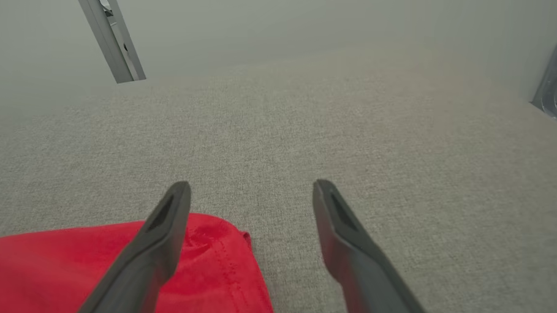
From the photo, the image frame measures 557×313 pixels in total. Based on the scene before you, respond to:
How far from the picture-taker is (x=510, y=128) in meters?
0.251

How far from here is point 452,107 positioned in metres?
0.278

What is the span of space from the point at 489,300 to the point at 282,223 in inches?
4.29

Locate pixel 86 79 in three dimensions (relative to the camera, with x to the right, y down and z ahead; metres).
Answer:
(-0.449, -0.181, 0.666)

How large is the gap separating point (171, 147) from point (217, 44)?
488 millimetres

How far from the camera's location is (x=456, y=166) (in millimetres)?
220

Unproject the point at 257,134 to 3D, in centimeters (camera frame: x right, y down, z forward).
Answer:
(-1.8, -1.9, 25.3)

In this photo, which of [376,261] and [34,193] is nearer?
[376,261]

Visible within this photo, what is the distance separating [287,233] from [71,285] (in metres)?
0.117

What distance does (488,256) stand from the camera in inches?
6.64

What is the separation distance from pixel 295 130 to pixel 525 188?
15.8cm

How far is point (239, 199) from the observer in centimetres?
19.9

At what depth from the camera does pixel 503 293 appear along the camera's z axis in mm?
154

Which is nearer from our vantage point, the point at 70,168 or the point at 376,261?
the point at 376,261

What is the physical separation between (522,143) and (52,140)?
0.400 m

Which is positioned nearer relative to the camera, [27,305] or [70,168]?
[27,305]

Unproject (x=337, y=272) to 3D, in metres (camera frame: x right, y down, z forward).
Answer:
(0.016, 0.032, 0.084)

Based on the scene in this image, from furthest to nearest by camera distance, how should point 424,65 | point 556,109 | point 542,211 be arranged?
point 556,109
point 424,65
point 542,211

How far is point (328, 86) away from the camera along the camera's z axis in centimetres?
31.7

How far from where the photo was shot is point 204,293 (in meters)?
0.141

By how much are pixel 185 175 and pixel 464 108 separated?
0.242m

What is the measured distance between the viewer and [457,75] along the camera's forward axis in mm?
327

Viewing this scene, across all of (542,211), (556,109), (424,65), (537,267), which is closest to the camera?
(537,267)
